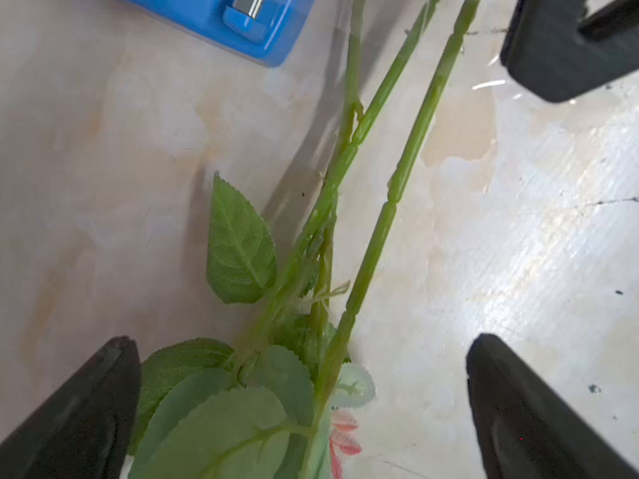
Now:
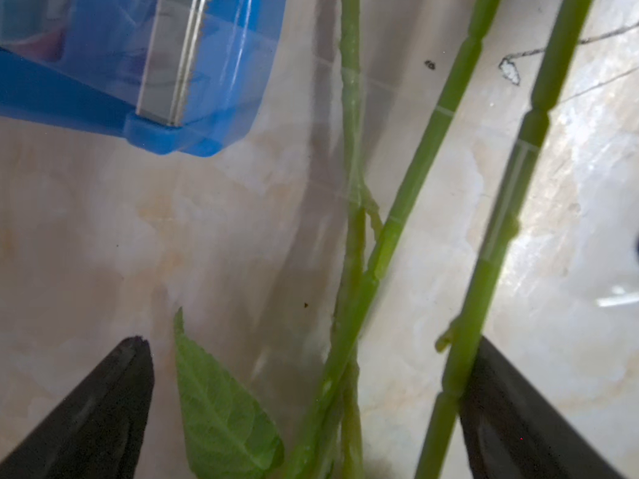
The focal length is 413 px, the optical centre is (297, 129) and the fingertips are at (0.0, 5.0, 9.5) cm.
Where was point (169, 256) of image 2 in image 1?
[211, 146]
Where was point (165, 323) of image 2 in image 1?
[200, 196]
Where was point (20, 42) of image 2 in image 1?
out of view
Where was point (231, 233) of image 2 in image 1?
[258, 134]
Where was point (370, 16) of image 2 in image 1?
out of view
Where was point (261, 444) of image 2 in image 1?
[262, 262]
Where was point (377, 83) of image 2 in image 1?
[371, 41]
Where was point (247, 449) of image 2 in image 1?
[252, 265]
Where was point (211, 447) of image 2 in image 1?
[226, 263]
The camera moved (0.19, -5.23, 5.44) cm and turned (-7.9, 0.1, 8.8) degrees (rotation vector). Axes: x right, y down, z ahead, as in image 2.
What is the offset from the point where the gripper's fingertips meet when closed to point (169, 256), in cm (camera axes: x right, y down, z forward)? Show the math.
Match in image 1: (211, 146)
Lens distortion: small
With the camera's turn undone = (211, 146) rotated by (7.9, -0.1, -8.8) degrees = (209, 102)
Disparity in y = 102 - 256 = -154 px
Pixels from centre = 102 - 129 = -27 px
Depth = (focal length * move down - pixels from centre * move ahead) / disparity = (413 * (-5.23) - (-27) * 5.44) / (-154) = (-2159.99 - (-146.88)) / (-154) = -2013.11 / (-154) = 13.1 cm
Right of the camera ≈ -4.1 cm
Down from the camera ≈ 3.8 cm
From the fingertips = (right, down, depth) - fingertips = (-4.1, 3.8, 13.1) - (0.0, 5.0, 9.5) = (-4.1, -1.2, 3.6) cm
Between the fingers? no
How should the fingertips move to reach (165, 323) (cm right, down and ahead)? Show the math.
Match in image 1: (200, 196)
Lens distortion: small
With the camera's turn undone = (200, 196) rotated by (7.9, -0.1, -8.8) degrees = (208, 153)
Disparity in y = 153 - 323 = -170 px
Pixels from centre = 153 - 129 = 24 px
Depth = (focal length * move down - pixels from centre * move ahead) / disparity = (413 * (-5.23) - 24 * 5.44) / (-170) = (-2159.99 - 130.56) / (-170) = -2290.55 / (-170) = 13.5 cm
Right of the camera ≈ -4.3 cm
Down from the camera ≈ 5.9 cm
From the fingertips = (right, down, depth) - fingertips = (-4.3, 5.9, 13.5) - (0.0, 5.0, 9.5) = (-4.3, 0.9, 4.0) cm
Between the fingers? no
